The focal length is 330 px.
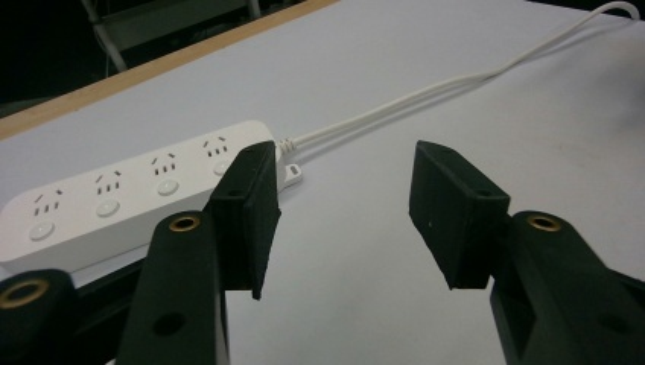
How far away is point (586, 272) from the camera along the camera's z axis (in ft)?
0.200

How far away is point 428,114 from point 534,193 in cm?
12.5

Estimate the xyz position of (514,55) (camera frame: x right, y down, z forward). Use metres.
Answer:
(0.236, -0.157, 0.403)

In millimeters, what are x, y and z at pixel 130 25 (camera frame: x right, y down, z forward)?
(-949, -778, 1613)

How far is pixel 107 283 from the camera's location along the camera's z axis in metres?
0.070

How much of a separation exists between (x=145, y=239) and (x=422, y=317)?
0.202 m

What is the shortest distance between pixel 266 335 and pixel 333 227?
88mm

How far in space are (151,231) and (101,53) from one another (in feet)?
5.891

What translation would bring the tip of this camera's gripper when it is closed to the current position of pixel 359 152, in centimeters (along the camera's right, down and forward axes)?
(2.9, -2.3, 19.4)

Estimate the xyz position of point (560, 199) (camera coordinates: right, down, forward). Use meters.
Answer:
(0.180, 0.013, 0.249)

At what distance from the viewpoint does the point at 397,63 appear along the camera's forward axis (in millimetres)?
413

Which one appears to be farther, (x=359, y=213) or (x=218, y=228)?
(x=359, y=213)

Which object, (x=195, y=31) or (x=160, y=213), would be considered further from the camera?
(x=195, y=31)

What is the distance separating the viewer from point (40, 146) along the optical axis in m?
0.351

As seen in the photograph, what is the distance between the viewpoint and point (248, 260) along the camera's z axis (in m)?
0.084

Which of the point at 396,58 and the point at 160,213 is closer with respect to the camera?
the point at 160,213

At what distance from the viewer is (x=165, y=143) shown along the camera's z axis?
33.5cm

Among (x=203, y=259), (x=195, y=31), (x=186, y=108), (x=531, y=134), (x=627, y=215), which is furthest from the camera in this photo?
(x=195, y=31)

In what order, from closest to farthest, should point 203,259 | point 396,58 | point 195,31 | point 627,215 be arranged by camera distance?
point 203,259 → point 627,215 → point 396,58 → point 195,31

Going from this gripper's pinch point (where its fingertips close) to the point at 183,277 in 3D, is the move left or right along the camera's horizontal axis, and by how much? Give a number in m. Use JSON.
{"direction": "left", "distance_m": 0.030}

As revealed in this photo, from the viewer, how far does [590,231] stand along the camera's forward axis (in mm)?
228

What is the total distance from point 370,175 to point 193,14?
197.3 cm

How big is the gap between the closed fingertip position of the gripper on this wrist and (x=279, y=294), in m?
0.135

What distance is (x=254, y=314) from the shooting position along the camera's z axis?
0.206 metres

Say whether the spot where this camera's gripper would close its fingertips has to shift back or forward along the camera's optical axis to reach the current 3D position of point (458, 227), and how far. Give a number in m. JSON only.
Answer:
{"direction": "back", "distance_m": 0.025}

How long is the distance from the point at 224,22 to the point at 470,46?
2174 mm

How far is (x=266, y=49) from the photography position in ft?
1.548
